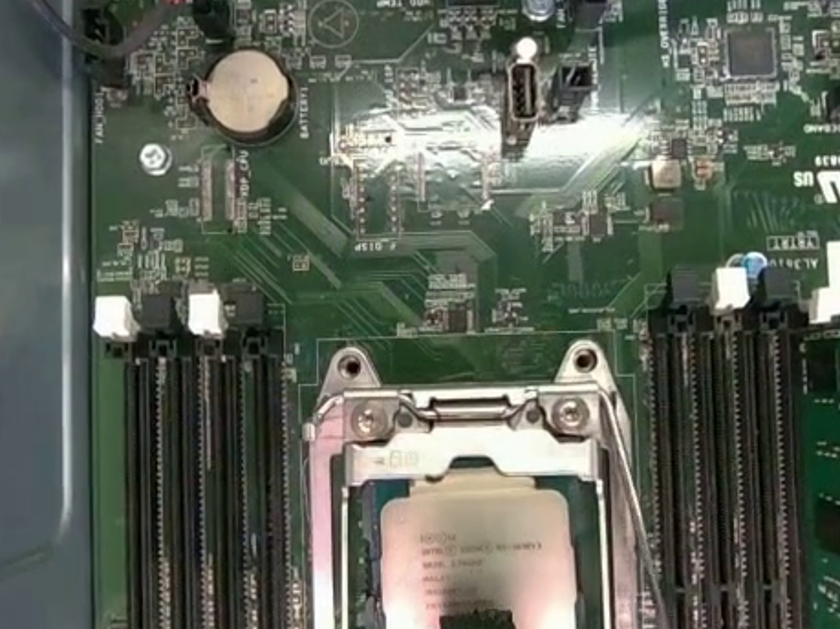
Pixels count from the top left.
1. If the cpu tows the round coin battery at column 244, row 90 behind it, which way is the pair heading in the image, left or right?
Right
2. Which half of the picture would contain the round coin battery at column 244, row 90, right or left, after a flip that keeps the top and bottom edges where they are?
Right
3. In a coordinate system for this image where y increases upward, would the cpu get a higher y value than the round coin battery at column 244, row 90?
No
